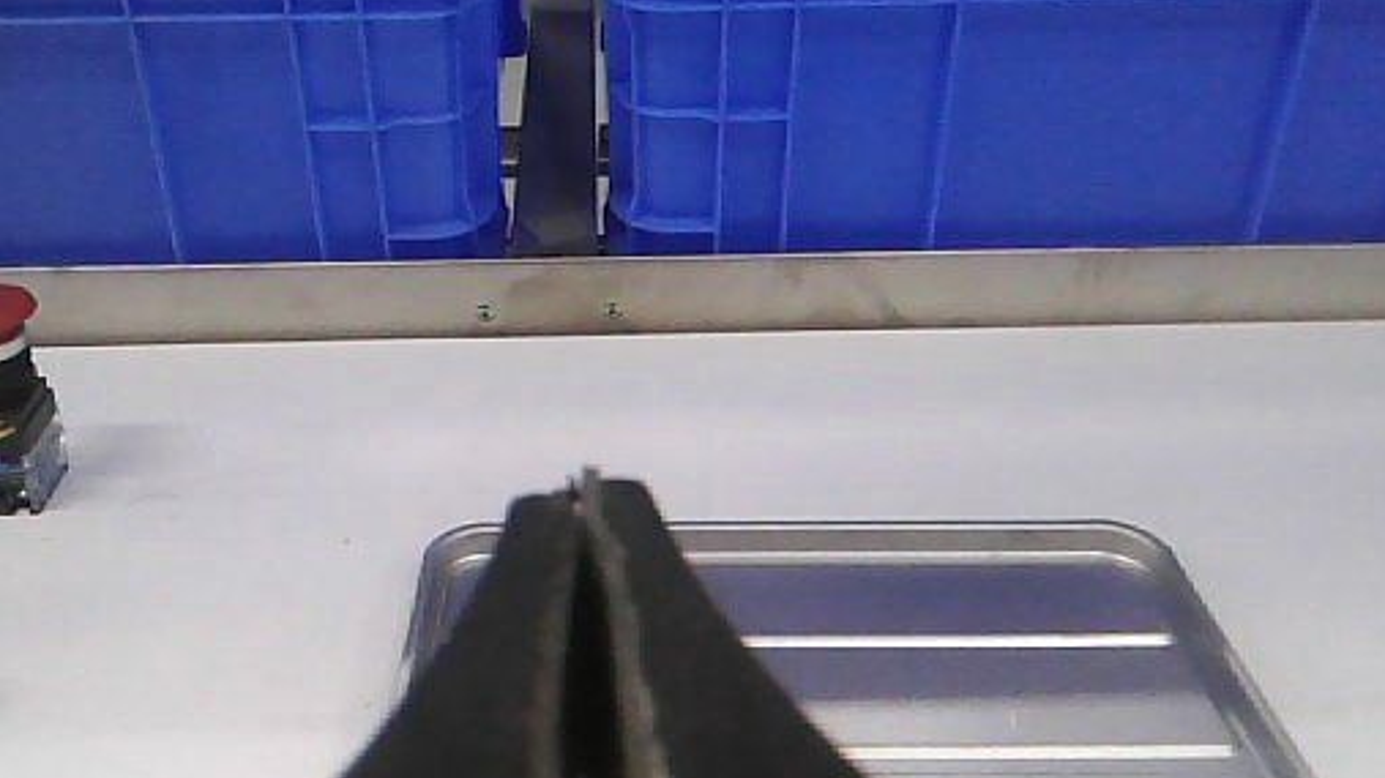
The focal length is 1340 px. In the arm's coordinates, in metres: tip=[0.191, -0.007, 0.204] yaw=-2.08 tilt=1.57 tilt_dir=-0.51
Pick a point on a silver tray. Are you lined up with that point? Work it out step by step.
Silver tray: pixel (1036, 678)
Where the gripper would land if lowered vertically: below the picture
Error right in the picture ≈ 0.116 m
Error up in the picture ≈ 0.217 m
Picture right, in the arm's axes = (cos(yaw), sin(yaw)) = (cos(-2.08), sin(-2.08)) = (-0.487, -0.873)
Picture up, in the arm's axes = (-sin(yaw), cos(yaw)) = (0.873, -0.487)
Move = error right · picture right + error up · picture up = 0.116 · (-0.487, -0.873) + 0.217 · (0.873, -0.487) = (0.133, -0.207) m
Goal = tip + move = (0.191, -0.007) + (0.133, -0.207) = (0.324, -0.214) m
Distance to move = √(0.133² + (-0.207)²) = 0.246 m
Lined up (within 0.02 m)? 0.246 ≥ 0.02, so no
